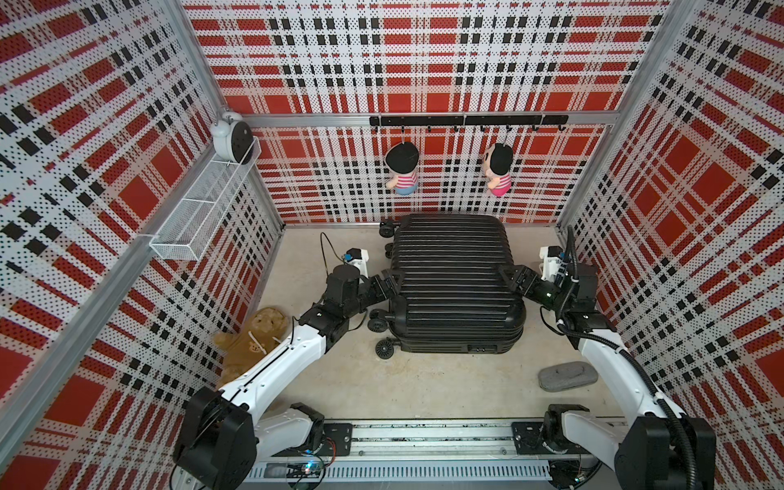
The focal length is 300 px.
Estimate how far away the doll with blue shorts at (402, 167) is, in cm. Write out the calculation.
Real size ≈ 9.8 cm
Opposite edges: (386, 167), (417, 167)
Apparent size = 417 − 386 = 31 px
Distance from the camera = focal length × real size / apparent size = 300 × 9.8 / 31 = 94.8 cm
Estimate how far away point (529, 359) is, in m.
0.885
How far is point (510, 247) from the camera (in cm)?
92.0
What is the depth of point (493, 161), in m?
0.955
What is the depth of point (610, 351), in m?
0.522
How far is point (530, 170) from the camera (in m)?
1.104
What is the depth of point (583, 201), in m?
1.142
